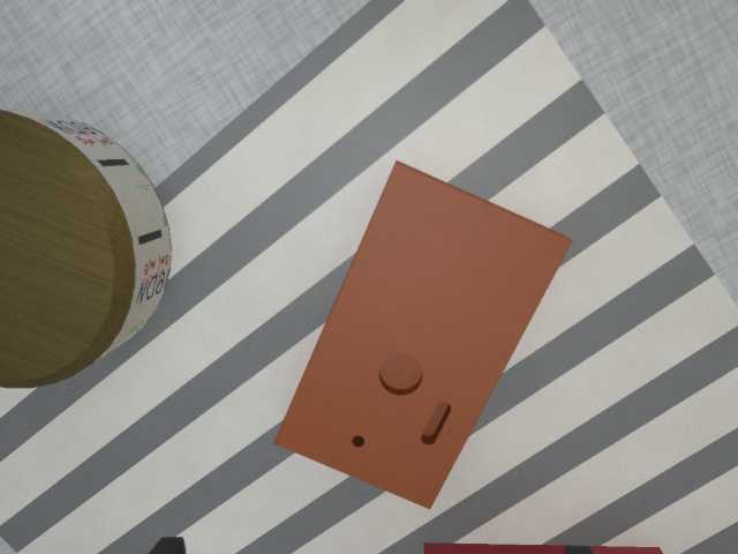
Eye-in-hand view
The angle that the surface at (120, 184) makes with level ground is 90 deg.
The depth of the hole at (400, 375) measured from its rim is 5 mm.
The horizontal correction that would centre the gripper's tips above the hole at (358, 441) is 14 mm.
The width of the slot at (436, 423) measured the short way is 5 mm.
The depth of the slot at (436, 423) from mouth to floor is 6 mm.
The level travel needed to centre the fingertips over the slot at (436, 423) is 18 mm.
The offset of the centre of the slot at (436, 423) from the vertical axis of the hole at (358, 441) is 27 mm.
